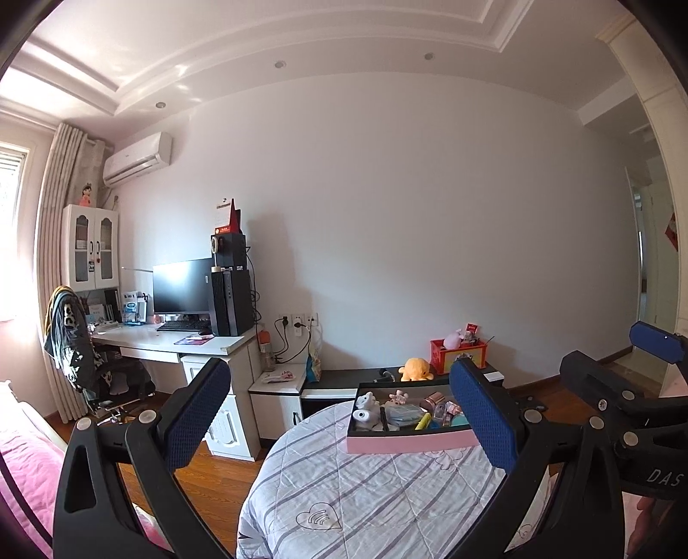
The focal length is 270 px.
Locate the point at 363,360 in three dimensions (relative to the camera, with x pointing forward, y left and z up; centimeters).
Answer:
(169.7, -17.1, -51.3)

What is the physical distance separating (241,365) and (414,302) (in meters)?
1.12

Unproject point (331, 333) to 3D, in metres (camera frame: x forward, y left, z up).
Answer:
(1.702, 0.039, -0.325)

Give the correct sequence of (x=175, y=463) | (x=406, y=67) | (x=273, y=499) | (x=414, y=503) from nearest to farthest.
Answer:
(x=175, y=463), (x=414, y=503), (x=273, y=499), (x=406, y=67)

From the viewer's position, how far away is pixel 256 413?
1.36 metres

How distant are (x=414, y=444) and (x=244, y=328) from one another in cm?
126.9

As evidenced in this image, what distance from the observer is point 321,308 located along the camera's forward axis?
1700 millimetres

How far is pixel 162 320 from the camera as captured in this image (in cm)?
175.0

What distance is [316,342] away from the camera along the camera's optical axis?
170.0 cm

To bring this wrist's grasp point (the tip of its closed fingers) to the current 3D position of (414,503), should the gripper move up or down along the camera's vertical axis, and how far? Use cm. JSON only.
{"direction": "down", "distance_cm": 32.1}

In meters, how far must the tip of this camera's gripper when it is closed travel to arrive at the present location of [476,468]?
0.46

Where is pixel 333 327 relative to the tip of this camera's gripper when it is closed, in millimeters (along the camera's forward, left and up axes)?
(1570, 30, -256)

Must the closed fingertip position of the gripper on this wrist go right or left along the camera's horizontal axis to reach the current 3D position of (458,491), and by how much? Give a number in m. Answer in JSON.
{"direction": "right", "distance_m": 0.203}

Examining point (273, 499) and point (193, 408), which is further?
point (273, 499)

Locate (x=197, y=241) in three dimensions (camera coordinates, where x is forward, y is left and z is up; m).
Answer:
(1.741, 1.031, 0.302)

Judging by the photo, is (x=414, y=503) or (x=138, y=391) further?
(x=138, y=391)

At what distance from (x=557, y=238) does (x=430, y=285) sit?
123.2cm

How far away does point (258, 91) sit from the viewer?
167.0 centimetres

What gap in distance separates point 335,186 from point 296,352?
44.14 inches

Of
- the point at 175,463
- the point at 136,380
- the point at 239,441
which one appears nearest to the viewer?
the point at 175,463

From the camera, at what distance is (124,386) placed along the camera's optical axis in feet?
4.04

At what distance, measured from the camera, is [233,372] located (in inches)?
48.04

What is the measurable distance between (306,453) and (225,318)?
3.595ft

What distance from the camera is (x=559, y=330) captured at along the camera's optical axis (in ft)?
5.22

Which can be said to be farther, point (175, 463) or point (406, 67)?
point (406, 67)

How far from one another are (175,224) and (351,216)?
135.1 cm

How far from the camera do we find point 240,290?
4.861 feet
